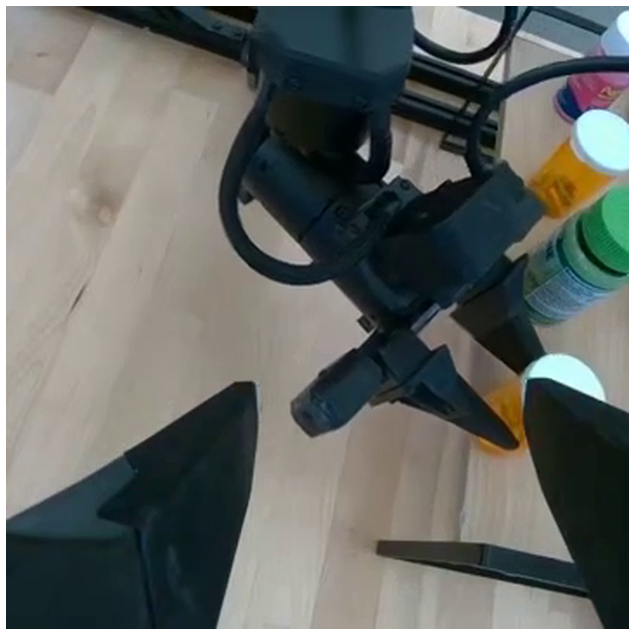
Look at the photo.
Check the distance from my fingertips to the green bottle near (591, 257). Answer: around 0.232 m
